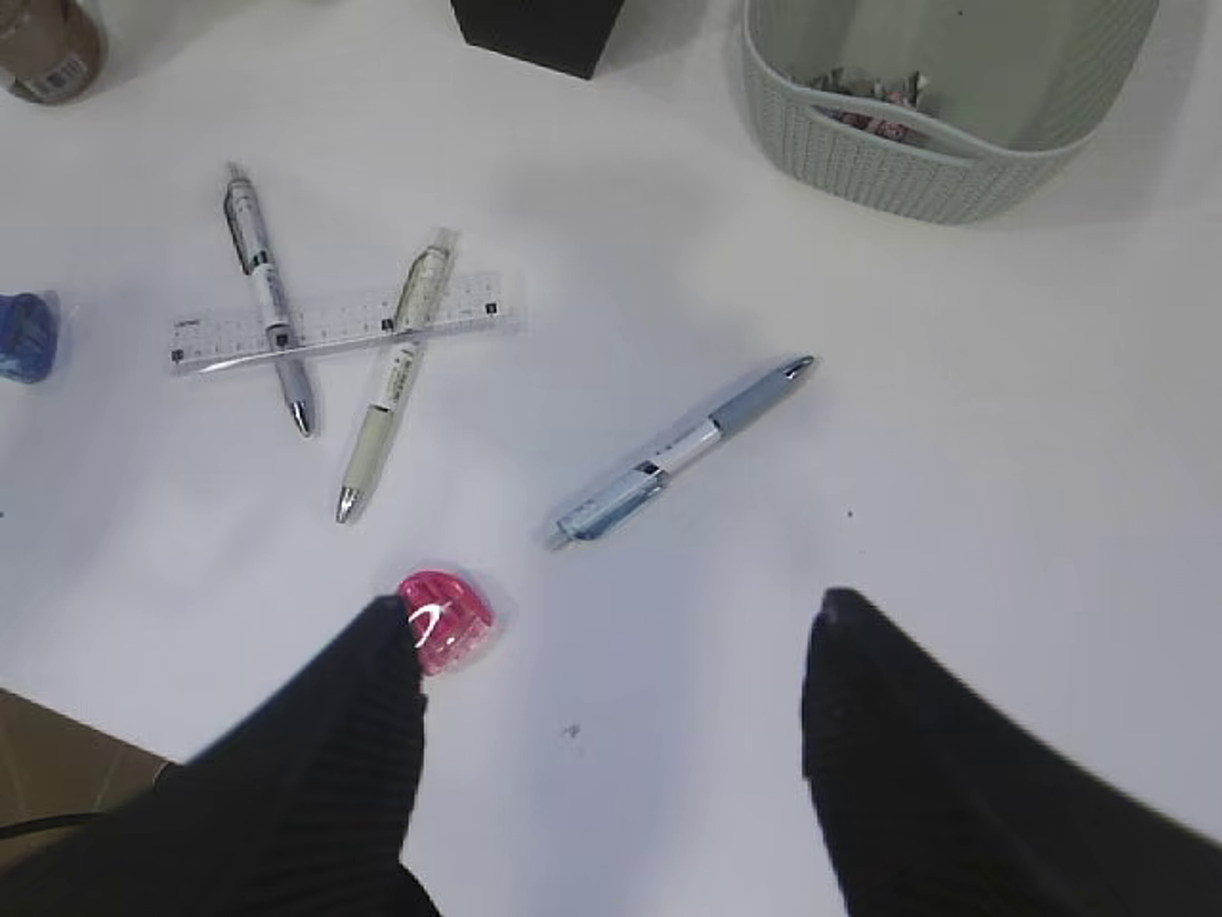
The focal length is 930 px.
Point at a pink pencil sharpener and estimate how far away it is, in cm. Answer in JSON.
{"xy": [443, 619], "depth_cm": 39.9}
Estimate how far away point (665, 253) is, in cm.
45.2
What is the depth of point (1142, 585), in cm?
39.6
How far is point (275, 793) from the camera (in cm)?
7.5
